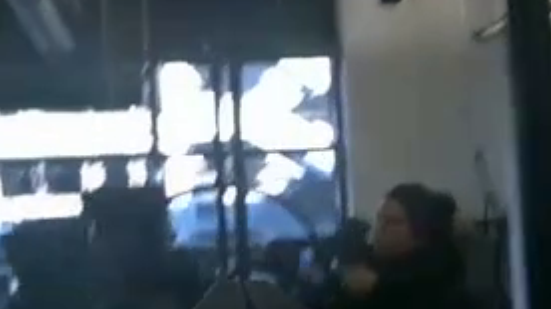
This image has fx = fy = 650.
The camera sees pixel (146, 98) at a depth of 14ft.
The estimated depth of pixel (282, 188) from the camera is 15ft.
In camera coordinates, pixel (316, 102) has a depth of 15ft.
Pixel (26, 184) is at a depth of 14ft.
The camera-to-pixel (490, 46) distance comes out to 15ft.
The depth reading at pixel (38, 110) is 14ft.
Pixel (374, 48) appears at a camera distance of 15ft.
